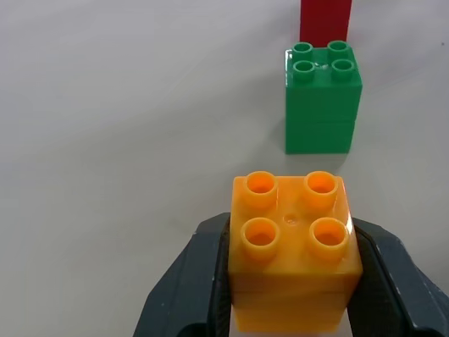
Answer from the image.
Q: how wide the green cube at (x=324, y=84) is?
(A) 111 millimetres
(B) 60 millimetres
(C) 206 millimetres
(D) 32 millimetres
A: (D)
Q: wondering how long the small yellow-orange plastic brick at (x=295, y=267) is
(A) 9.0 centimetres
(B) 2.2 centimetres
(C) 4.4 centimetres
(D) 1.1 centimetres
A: (C)
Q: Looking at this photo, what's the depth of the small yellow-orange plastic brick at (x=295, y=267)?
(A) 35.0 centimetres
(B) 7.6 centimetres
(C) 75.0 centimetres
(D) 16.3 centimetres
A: (B)
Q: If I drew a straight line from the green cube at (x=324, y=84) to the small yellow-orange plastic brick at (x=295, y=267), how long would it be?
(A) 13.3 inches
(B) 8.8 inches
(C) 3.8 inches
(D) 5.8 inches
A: (C)
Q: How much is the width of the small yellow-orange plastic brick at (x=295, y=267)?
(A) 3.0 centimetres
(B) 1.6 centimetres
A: (A)
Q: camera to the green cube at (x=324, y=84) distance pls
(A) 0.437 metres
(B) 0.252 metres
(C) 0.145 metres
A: (C)
